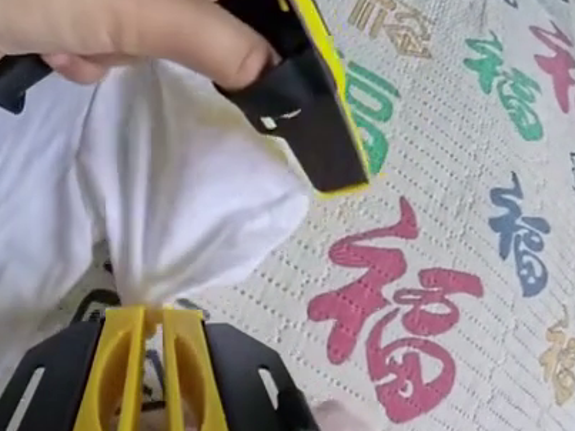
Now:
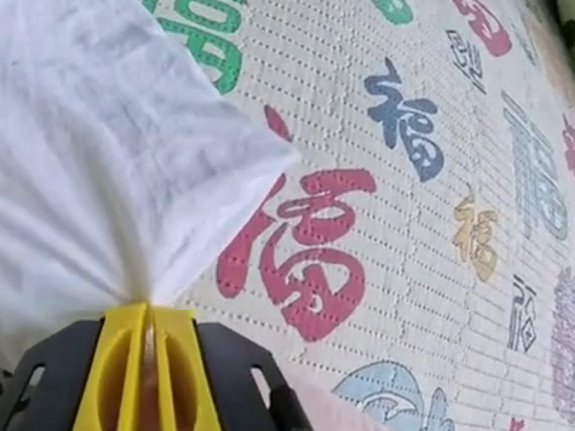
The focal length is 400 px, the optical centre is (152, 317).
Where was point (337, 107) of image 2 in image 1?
[462, 211]
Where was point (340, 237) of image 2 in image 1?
[442, 333]
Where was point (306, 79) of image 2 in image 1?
[440, 179]
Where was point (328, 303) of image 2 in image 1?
[418, 391]
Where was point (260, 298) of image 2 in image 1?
[360, 372]
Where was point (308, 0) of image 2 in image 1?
[454, 104]
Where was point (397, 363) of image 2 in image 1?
out of view
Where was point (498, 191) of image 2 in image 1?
out of view
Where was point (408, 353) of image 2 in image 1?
out of view
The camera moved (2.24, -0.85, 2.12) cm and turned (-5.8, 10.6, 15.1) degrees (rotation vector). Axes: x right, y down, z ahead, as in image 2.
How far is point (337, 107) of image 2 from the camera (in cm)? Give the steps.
Same point in image 1: (462, 211)
Lens distortion: too large to triangulate
Depth by eye ~ 23.3 cm
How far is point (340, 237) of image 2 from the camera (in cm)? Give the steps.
Same point in image 1: (442, 333)
Lens distortion: too large to triangulate
Depth by eye ~ 22.9 cm
